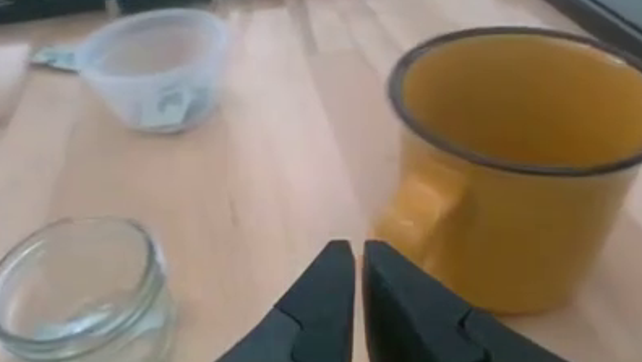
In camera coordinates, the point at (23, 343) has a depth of 186 mm.
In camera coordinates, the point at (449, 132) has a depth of 264 mm.
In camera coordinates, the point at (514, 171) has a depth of 178 mm.
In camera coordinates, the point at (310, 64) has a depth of 431 mm.
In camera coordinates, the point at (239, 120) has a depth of 373 mm.
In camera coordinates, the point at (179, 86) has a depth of 341 mm.
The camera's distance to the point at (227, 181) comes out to 325 mm.
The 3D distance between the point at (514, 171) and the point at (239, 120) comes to 234 mm.
